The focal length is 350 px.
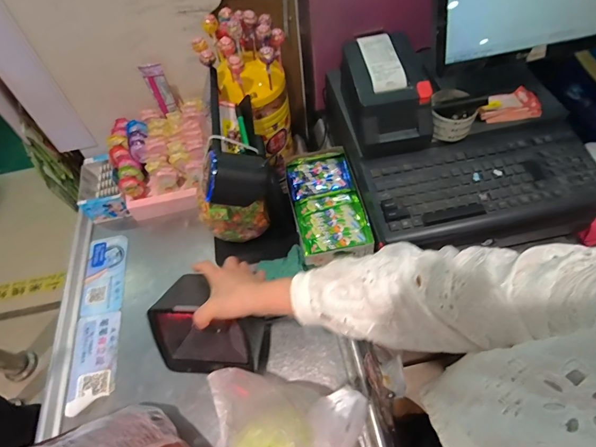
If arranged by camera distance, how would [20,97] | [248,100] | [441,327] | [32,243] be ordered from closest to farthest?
[441,327]
[248,100]
[20,97]
[32,243]

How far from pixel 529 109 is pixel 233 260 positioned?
1.931 feet

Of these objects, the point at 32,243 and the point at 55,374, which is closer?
the point at 55,374

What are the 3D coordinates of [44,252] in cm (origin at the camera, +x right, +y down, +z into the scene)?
(-140.2, 16.1, 198.5)

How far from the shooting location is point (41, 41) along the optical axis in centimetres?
62.7

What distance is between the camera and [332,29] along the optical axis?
0.788 meters

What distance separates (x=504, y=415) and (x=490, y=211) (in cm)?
39.2

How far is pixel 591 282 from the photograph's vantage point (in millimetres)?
228

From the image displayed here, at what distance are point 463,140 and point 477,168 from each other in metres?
0.057

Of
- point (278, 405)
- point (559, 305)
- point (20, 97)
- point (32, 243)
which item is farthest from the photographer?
point (32, 243)

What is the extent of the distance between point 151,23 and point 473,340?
27.66 inches

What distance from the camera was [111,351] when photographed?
0.635 metres

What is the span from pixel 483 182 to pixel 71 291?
0.796m

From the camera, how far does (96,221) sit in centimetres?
77.9

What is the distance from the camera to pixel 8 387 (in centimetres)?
134.7

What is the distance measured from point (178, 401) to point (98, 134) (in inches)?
22.79

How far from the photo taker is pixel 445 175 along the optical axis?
0.607m

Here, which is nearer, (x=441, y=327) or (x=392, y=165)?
(x=441, y=327)

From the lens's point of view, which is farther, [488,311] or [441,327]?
[441,327]

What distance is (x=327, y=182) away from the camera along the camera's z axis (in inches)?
26.73

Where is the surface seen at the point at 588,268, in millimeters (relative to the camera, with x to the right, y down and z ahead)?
(198, 31, 238)

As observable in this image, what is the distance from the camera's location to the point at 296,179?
27.31 inches

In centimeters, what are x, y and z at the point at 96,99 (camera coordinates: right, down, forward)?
(-40.6, -25.2, 72.2)
